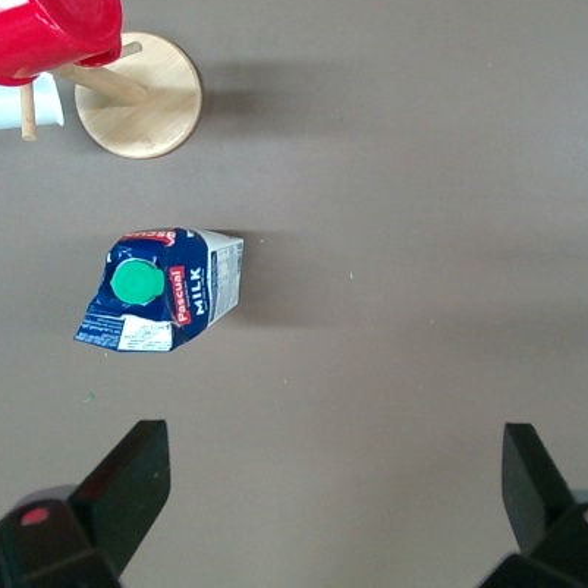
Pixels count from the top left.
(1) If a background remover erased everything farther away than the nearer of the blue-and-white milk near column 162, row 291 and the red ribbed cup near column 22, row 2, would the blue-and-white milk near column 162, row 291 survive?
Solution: no
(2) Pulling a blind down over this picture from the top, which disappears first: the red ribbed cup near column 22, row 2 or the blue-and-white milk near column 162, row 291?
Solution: the red ribbed cup
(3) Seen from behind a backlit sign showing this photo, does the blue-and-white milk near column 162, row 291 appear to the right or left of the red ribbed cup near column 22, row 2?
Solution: left
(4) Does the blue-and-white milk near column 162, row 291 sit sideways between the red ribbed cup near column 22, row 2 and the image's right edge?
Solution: yes
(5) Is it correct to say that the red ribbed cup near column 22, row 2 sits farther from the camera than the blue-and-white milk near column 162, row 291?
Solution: no
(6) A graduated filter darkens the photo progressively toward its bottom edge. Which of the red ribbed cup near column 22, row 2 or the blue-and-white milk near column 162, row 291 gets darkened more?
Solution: the blue-and-white milk
